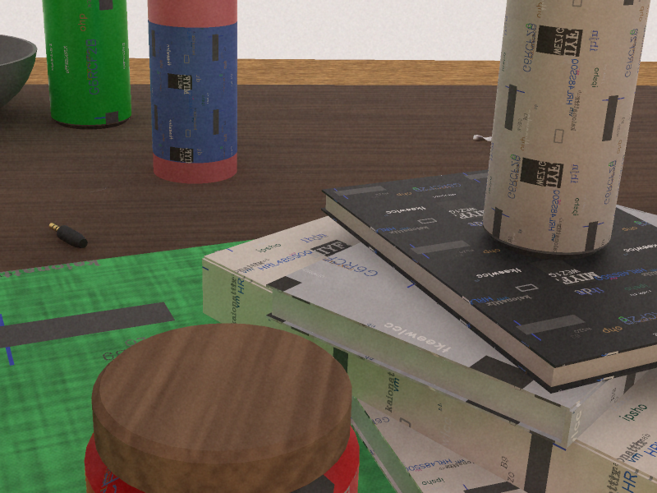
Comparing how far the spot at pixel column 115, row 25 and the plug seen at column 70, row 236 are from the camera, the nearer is the plug seen at column 70, row 236.
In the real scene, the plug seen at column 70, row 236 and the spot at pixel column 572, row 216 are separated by 30.1 cm, point to point.
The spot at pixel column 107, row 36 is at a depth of 74.2 cm.
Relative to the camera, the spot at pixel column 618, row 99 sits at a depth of 35.2 cm.
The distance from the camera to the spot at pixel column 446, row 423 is 34.4 cm.
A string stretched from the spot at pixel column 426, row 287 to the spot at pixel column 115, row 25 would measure 47.1 cm.
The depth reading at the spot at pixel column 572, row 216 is 36.5 cm.
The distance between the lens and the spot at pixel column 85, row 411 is 38.7 cm.
